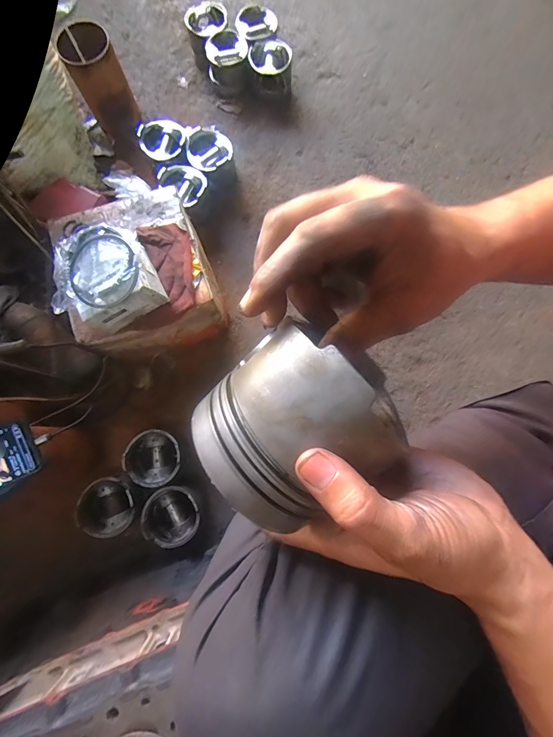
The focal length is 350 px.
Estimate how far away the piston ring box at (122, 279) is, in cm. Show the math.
Opposite edges: (80, 230), (130, 324)
Actual span: about 15.0 cm
Apparent span = sqrt((130 - 80)^2 + (324 - 230)^2) = 106 px
Distance = focal length * actual span / apparent span = 350 * 15.0 / 106 = 49.5 cm
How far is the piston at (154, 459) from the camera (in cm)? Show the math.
Opposite edges: (152, 429), (152, 489)
Actual span: about 10.8 cm
Apparent span = 489 - 429 = 60 px
Distance = focal length * actual span / apparent span = 350 * 10.8 / 60 = 63.0 cm
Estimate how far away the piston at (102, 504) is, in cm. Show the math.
Opposite edges: (106, 477), (106, 539)
Actual span: about 10.5 cm
Apparent span = 539 - 477 = 62 px
Distance = focal length * actual span / apparent span = 350 * 10.5 / 62 = 59.3 cm
